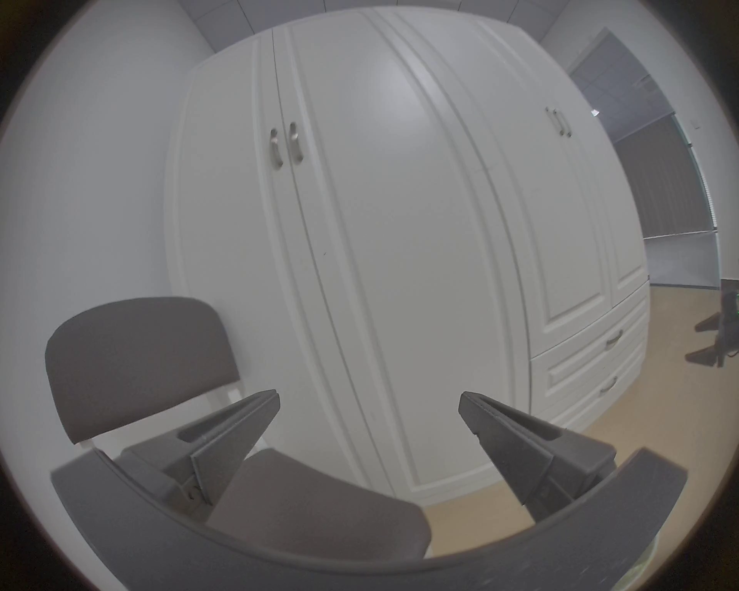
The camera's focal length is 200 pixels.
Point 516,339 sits 14.5 inches from the camera.
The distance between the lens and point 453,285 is 14.4 inches.
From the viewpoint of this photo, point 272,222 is 14.3 inches away.
